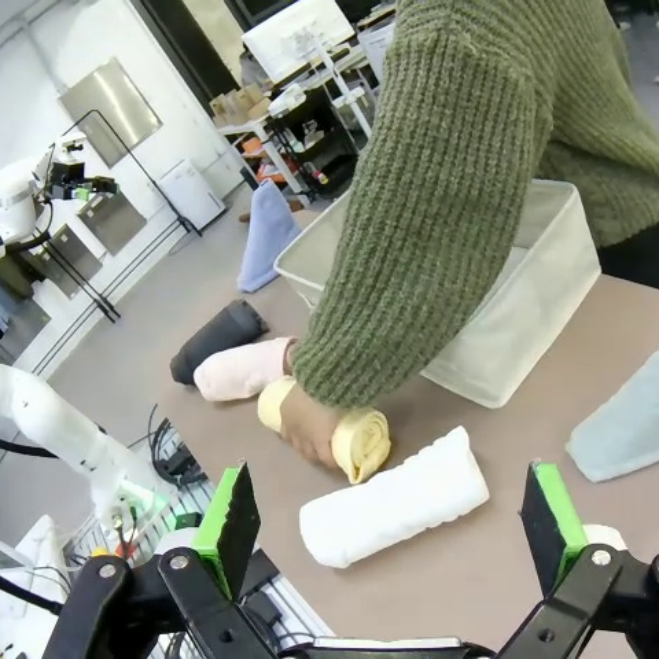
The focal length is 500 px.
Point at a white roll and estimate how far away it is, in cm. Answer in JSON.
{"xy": [393, 515], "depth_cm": 50.3}
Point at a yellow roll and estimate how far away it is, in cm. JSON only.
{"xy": [361, 442], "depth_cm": 59.0}
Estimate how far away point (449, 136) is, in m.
0.403
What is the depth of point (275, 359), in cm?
76.8
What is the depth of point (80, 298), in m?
3.782
